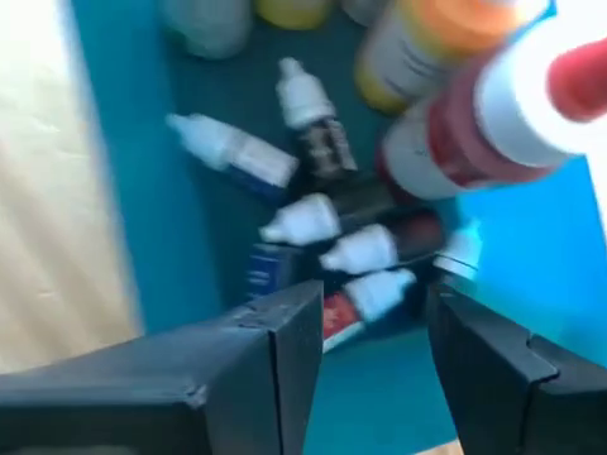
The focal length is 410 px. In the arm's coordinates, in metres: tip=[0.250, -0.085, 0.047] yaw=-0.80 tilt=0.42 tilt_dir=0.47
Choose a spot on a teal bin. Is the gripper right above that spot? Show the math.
Teal bin: at (191, 216)
Spot straight below the gripper: (355, 283)
Gap right in the image ≈ -0.063 m
Gap up in the image ≈ 0.025 m
Image right, in the arm's axes = (cos(yaw), sin(yaw)) = (cos(-0.80), sin(-0.80)) = (0.697, -0.717)
Image up, in the arm's axes = (-sin(yaw), cos(yaw)) = (0.717, 0.697)
Move = gap right × image right + gap up × image up = -0.063 × (0.697, -0.717) + 0.025 × (0.717, 0.697) = (-0.026, 0.063) m
Goal = tip + move = (0.250, -0.085) + (-0.026, 0.063) = (0.224, -0.022) m
Distance to move = √((-0.026)² + 0.063²) = 0.068 m
Lined up (within 0.02 m)? 0.068 ≥ 0.02, so no
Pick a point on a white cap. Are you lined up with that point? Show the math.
White cap: at (306, 105)
Spot straight below the gripper: (355, 283)
Gap right in the image ≈ -0.019 m
Gap up in the image ≈ 0.063 m
Image right, in the arm's axes = (cos(yaw), sin(yaw)) = (cos(-0.80), sin(-0.80)) = (0.697, -0.717)
Image up, in the arm's axes = (-sin(yaw), cos(yaw)) = (0.717, 0.697)
Move = gap right × image right + gap up × image up = -0.019 × (0.697, -0.717) + 0.063 × (0.717, 0.697) = (0.032, 0.058) m
Goal = tip + move = (0.250, -0.085) + (0.032, 0.058) = (0.282, -0.027) m
Distance to move = √(0.032² + 0.058²) = 0.066 m
Lined up (within 0.02 m)? 0.066 ≥ 0.02, so no
